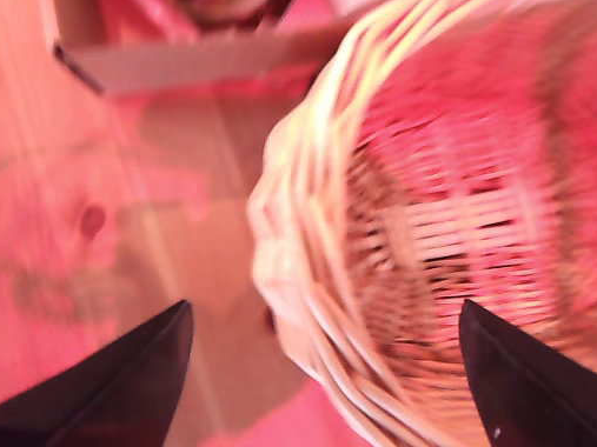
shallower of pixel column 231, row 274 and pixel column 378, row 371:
Pixel column 378, row 371.
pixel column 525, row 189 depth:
0.27 m.
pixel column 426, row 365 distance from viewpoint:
0.26 m.
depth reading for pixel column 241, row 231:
0.27 m.
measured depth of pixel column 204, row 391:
0.26 m.
